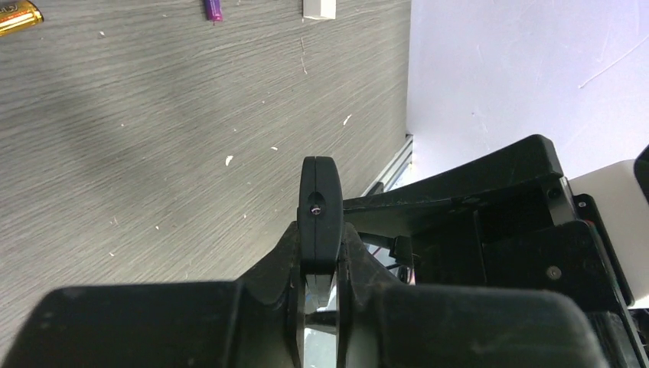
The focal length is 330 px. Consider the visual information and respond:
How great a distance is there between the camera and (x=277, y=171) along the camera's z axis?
1.179ft

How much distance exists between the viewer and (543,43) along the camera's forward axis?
1.894 ft

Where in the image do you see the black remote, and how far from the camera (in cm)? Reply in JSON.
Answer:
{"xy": [320, 201], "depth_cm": 10.8}

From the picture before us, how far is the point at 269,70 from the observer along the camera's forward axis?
318 mm

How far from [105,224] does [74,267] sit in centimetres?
3.0

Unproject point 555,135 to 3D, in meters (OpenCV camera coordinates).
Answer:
(0.450, -0.097, 0.640)

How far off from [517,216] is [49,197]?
0.251m

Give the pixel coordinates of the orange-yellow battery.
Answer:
(17, 15)

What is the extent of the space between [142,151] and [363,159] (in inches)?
15.42

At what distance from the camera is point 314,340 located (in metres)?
0.513

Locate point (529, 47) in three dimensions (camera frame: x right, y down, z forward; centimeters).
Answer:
(37.0, -24.6, 58.9)

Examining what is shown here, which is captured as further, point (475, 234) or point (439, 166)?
point (439, 166)

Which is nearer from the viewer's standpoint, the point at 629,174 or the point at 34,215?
the point at 629,174

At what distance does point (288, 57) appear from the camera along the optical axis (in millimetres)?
338

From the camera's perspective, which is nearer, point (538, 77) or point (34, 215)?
point (34, 215)

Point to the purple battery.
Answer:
[213,10]

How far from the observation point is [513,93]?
2.088 feet

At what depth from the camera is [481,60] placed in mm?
633

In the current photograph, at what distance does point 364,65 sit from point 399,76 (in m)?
0.167

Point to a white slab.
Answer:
[319, 8]

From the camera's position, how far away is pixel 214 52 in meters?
0.259
